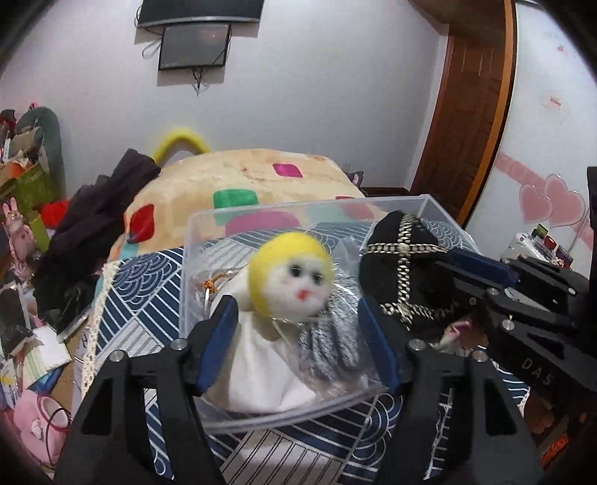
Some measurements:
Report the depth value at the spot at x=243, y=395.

92 millimeters

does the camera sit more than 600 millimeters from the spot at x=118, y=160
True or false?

true

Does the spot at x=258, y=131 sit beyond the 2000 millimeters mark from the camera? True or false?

false

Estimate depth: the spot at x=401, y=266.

148 millimeters

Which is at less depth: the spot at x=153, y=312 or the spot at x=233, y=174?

the spot at x=153, y=312

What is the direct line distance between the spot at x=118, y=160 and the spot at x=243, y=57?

996 millimeters

